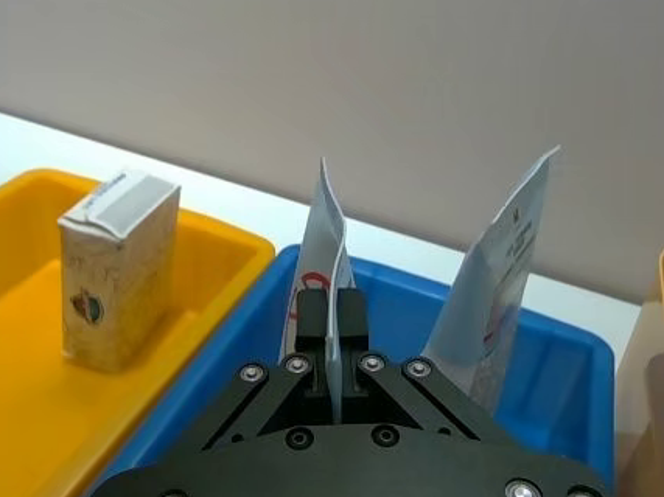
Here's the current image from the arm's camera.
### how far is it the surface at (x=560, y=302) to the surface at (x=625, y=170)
4.0 inches

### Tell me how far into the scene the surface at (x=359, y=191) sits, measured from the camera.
19.9 inches

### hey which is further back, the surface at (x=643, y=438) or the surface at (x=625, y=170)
The surface at (x=625, y=170)

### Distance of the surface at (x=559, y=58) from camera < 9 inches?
No

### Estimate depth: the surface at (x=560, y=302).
17.6 inches

